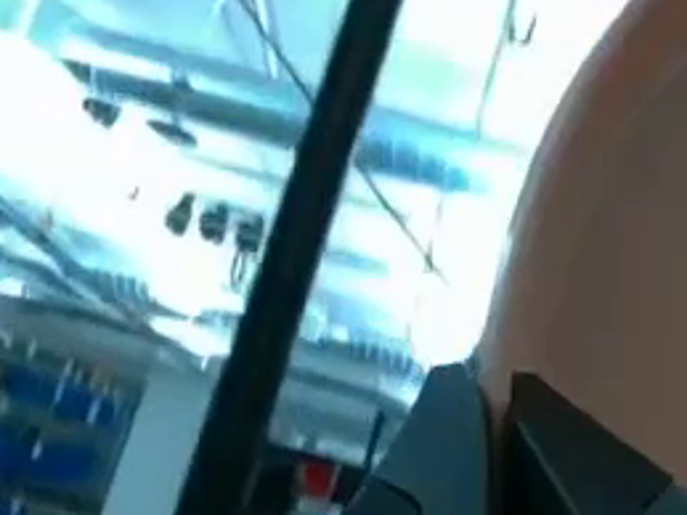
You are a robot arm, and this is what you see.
Which of the surface at [412, 426] or the surface at [6, 497] is the shorter distance from the camera? Format: JSON
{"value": "surface at [412, 426]"}
How far away from the viewer does the surface at [218, 54] sit? I need it in feet. Format: JSON
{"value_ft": 11.1}
Along the viewing direction, how far away is the surface at [622, 503]? I need it in feet. Format: JSON
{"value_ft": 0.2}
How long would a straight line from the surface at [622, 503] to the surface at [444, 216] be? I need it in feet. Format: JSON
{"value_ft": 12.6}
Looking at this photo, what's the depth of the surface at [22, 211]? I need it in feet. Format: JSON
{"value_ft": 13.0}
If I'm looking through this camera, how far away is the surface at [444, 216]? I need it in feet. Format: JSON
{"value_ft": 12.7}
